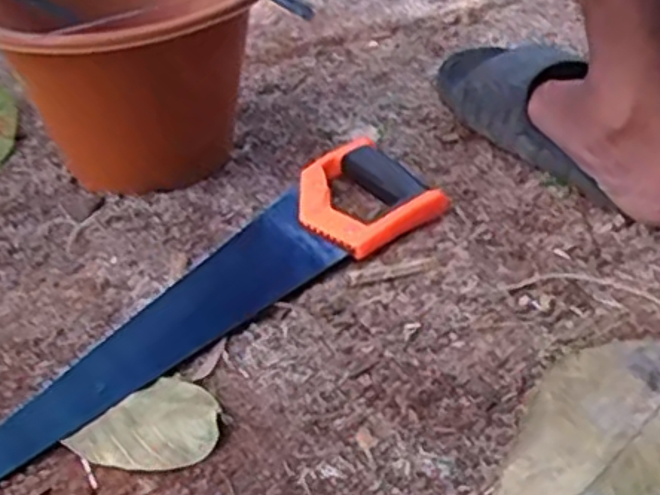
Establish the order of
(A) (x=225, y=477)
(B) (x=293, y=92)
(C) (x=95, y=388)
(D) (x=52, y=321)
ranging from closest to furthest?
(A) (x=225, y=477)
(C) (x=95, y=388)
(D) (x=52, y=321)
(B) (x=293, y=92)

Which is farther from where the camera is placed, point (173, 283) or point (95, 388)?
point (173, 283)

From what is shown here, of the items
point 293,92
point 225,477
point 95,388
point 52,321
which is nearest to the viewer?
point 225,477

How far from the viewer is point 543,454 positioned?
1.576 feet

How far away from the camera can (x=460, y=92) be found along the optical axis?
78.9cm

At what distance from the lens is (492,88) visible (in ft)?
2.50

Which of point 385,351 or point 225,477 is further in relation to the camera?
point 385,351

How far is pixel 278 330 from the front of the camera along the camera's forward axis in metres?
0.58

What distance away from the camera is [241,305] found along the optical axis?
59.0cm

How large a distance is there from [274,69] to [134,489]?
59.4 centimetres

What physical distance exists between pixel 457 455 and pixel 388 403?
5.3cm

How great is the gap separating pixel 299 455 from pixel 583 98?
378 mm

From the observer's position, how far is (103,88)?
661 mm

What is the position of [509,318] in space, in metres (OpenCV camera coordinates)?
(0.123, 0.049, 0.582)

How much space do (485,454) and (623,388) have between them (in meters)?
0.10

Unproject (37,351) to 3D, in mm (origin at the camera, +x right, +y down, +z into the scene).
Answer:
(-201, 72, 564)

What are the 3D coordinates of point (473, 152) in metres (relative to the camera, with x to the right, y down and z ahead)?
(0.133, -0.089, 0.782)

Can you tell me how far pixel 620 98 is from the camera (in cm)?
63.5

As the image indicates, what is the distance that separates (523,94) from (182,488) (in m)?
0.46

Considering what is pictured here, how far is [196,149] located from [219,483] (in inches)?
14.14

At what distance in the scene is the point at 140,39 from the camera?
24.30 inches

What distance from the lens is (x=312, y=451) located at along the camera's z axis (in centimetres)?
49.1

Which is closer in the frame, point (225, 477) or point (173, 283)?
point (225, 477)
